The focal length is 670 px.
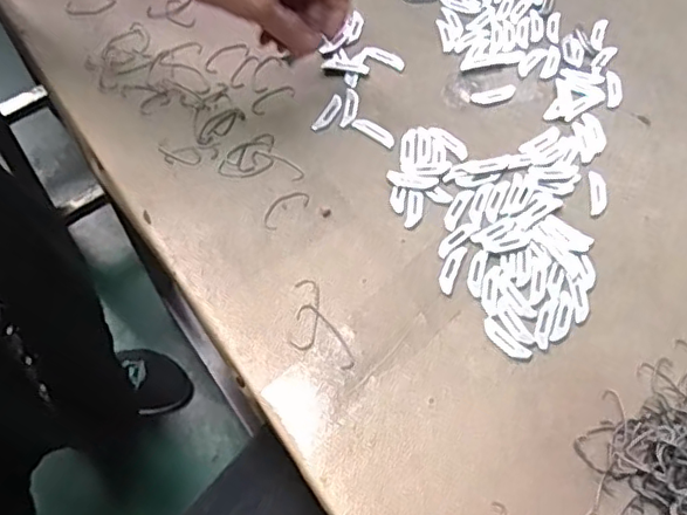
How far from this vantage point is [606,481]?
1.222ft

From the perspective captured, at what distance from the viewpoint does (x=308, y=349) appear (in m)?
0.413

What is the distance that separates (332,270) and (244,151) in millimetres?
114

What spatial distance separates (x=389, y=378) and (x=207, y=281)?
130 mm

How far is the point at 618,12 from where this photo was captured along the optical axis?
1.805 feet

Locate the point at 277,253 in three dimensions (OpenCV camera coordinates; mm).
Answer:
(-43, -3, 444)

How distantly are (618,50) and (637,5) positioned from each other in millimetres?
60

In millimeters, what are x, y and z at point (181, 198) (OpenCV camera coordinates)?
(-109, -40, 464)

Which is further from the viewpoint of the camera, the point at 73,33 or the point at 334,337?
the point at 73,33

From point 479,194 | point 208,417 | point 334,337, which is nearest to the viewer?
point 334,337

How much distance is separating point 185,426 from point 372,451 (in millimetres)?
880

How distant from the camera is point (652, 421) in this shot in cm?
37.9

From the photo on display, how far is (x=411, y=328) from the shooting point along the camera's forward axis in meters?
0.418

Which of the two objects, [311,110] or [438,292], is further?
[311,110]

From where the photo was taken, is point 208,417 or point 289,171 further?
point 208,417

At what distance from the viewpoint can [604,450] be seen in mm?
378

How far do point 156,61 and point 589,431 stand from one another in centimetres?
40.3

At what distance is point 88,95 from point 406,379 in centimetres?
31.3

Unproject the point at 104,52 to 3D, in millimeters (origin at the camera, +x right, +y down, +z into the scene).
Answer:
(-179, -155, 518)

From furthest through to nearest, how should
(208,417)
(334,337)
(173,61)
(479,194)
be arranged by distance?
(208,417)
(173,61)
(479,194)
(334,337)

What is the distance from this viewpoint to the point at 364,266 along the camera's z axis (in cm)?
43.9

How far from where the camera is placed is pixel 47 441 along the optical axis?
2.620 feet

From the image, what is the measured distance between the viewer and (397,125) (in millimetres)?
492
